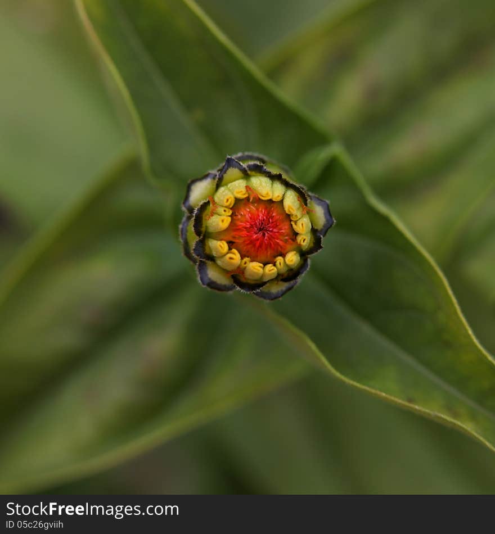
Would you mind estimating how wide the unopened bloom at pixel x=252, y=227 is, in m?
0.015 meters
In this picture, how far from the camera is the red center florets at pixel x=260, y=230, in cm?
10.7 centimeters
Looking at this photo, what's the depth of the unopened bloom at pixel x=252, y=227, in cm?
10.7 centimeters
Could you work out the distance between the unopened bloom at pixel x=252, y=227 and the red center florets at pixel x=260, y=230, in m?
0.001 meters
